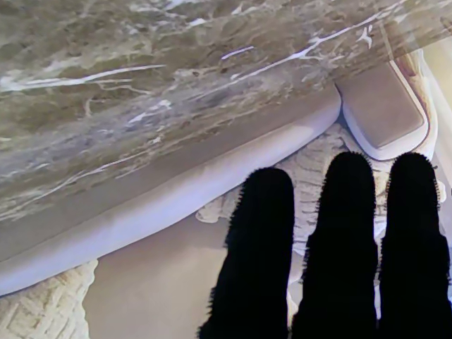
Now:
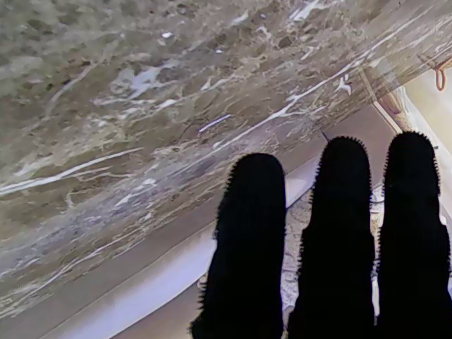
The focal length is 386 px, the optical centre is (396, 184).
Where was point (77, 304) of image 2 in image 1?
[78, 217]
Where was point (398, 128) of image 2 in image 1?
[410, 92]
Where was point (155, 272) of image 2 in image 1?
[157, 197]
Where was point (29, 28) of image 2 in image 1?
out of view
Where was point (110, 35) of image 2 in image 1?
out of view
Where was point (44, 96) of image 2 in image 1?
out of view
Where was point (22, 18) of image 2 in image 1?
out of view
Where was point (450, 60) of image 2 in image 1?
out of view
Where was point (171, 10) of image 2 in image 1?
out of view
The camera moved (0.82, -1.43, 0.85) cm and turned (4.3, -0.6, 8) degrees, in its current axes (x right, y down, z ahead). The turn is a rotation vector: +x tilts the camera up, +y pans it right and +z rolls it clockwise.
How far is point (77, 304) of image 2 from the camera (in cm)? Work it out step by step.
Match in image 1: (78, 217)
Lens distortion: too large to triangulate
Estimated depth ≈ 43.7 cm
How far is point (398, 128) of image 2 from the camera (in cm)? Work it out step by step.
Match in image 1: (410, 92)
Lens distortion: small
Corrected for the turn = (410, 92) rotated by (-4.3, 0.6, -8) degrees = (403, 121)
Disparity in y = 121 - 128 = -7 px, too small to triangulate
Estimated depth ≈ 53.7 cm
